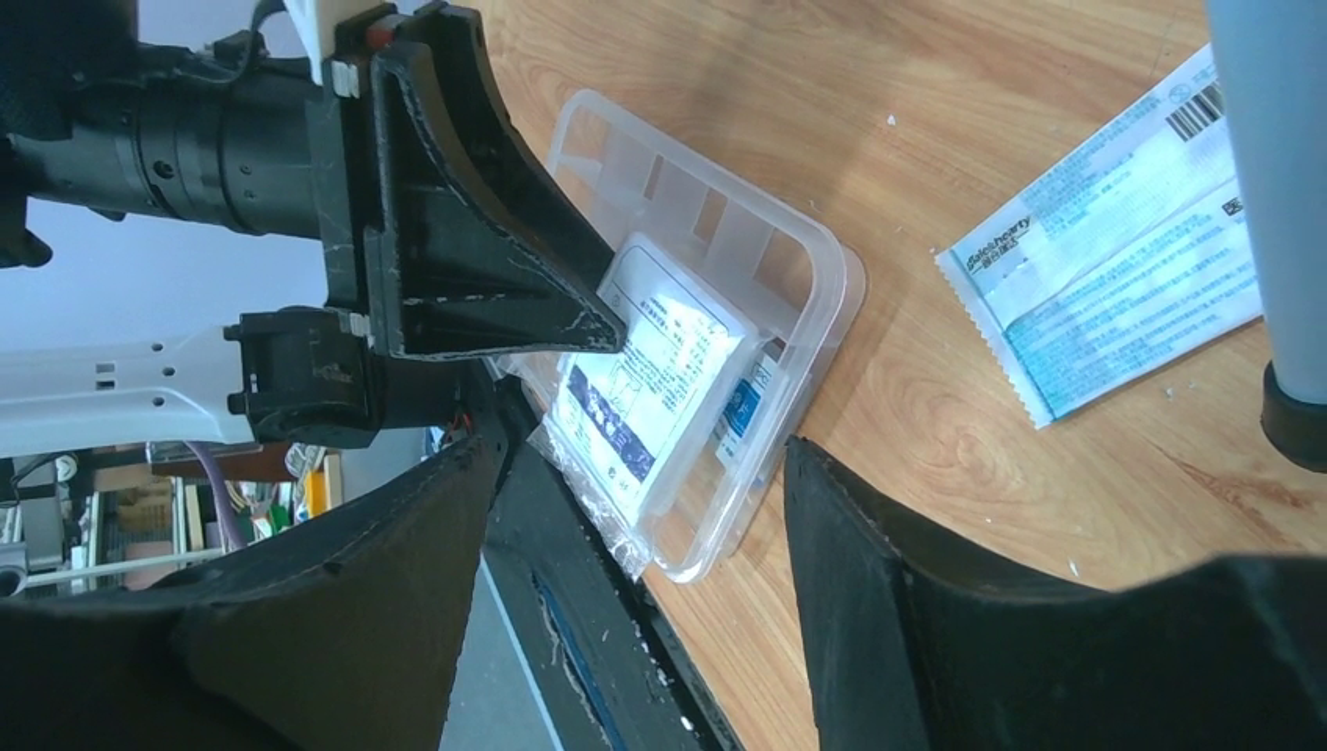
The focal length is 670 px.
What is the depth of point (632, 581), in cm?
35.0
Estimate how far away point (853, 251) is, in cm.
23.4
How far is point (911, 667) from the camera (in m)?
0.068
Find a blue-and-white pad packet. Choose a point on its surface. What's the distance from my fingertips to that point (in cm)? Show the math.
Where the fingertips would meet: pixel (629, 452), depth ≈ 14.9 cm
Blue-and-white pad packet: pixel (1099, 274), depth ≈ 17.2 cm
Ahead = object depth - fingertip depth = 17.2 - 14.9 = 2.3 cm
Right of the fingertips ≈ 12.0 cm
Down from the fingertips ≈ -4.3 cm
Straight-line distance = √(ahead² + right² + down²) = √(2.3² + 12.0² + (-4.3)²) = 13.0 cm
